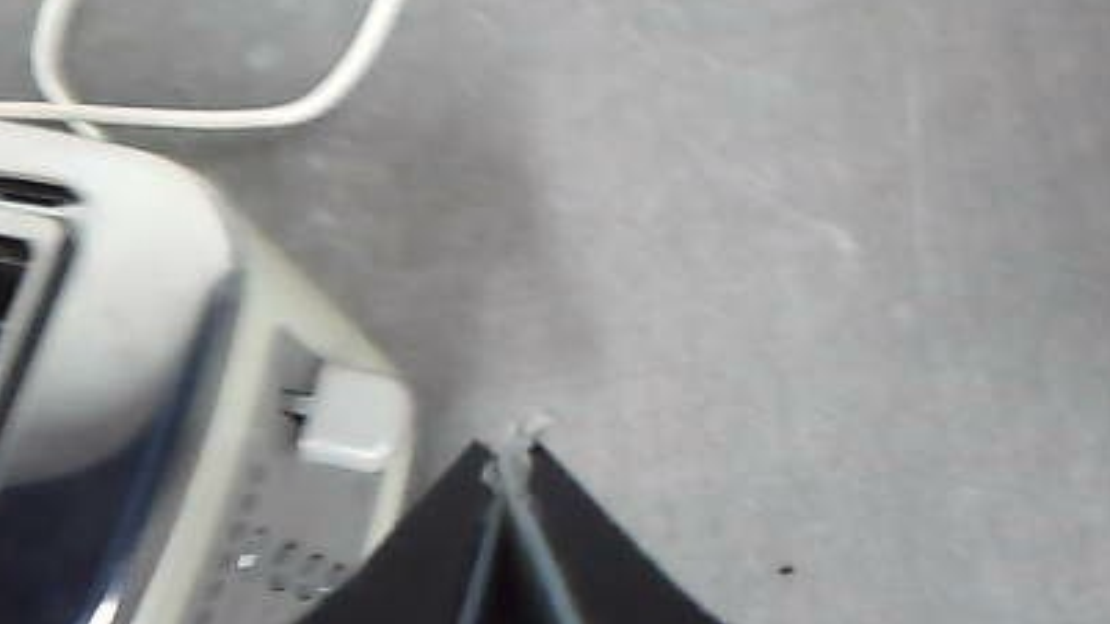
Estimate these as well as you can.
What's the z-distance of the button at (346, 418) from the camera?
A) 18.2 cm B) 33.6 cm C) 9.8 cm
B

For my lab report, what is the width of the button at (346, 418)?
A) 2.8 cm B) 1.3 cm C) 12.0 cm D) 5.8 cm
A

